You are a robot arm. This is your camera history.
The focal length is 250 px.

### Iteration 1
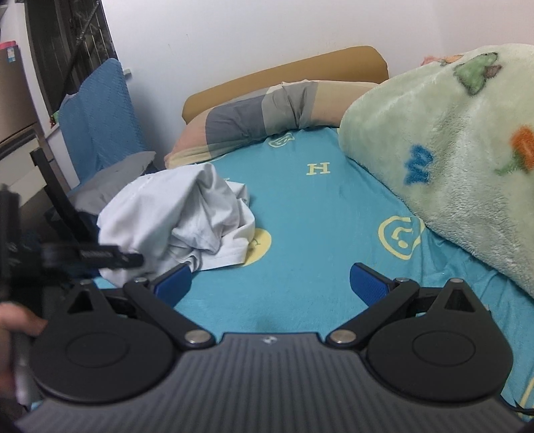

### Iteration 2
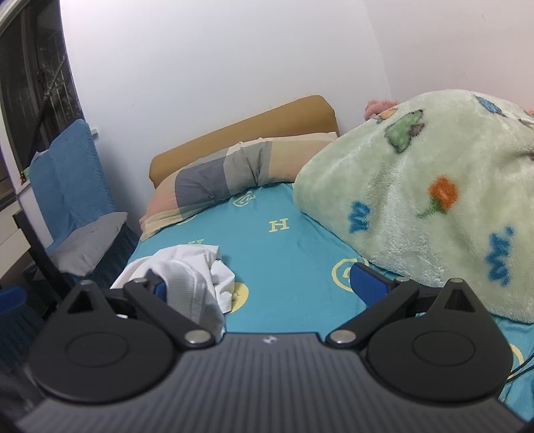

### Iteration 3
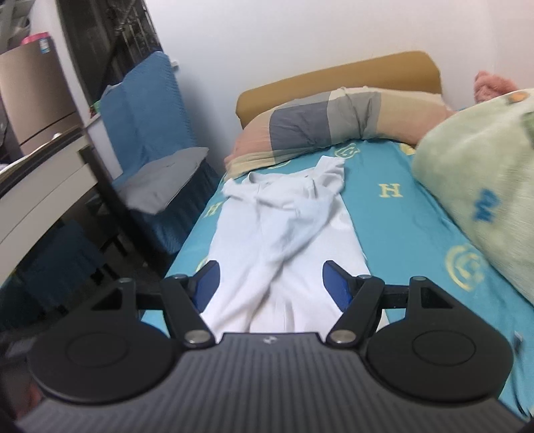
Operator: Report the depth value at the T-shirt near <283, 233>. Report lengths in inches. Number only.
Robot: 14.6
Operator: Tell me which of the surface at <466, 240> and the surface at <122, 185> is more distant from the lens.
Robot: surface at <122, 185>
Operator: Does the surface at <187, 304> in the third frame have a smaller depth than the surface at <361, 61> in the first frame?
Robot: Yes
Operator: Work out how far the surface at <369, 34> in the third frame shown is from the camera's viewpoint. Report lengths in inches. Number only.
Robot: 30.2
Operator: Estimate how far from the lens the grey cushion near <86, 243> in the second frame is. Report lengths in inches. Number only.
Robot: 30.0
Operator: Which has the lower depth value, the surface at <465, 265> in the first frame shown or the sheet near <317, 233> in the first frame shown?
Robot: surface at <465, 265> in the first frame shown
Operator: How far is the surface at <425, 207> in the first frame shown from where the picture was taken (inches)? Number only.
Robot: 10.2
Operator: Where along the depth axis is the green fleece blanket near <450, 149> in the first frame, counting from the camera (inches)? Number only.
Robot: 9.0
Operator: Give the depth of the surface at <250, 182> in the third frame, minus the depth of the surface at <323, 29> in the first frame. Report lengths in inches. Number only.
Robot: -9.2
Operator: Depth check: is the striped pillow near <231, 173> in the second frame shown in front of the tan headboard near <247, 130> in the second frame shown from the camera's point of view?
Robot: Yes
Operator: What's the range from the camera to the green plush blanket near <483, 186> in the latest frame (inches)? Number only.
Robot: 9.7
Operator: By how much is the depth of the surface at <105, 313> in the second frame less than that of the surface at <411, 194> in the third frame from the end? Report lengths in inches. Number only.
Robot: 8.5
